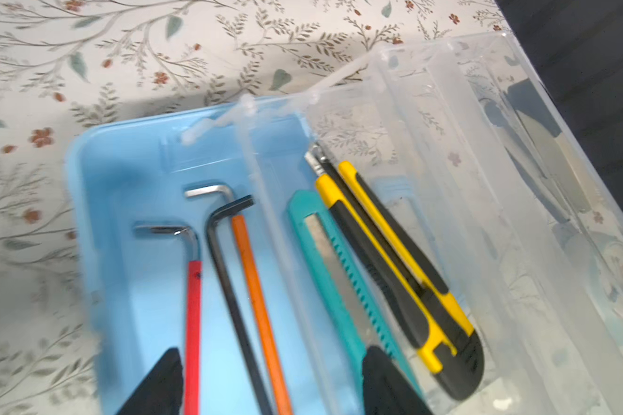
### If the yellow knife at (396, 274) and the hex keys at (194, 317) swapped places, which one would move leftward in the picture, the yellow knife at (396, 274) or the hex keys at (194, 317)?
The yellow knife.

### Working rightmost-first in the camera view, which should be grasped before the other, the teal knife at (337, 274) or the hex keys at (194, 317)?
The teal knife.

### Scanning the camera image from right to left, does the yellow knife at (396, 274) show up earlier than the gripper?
Yes.

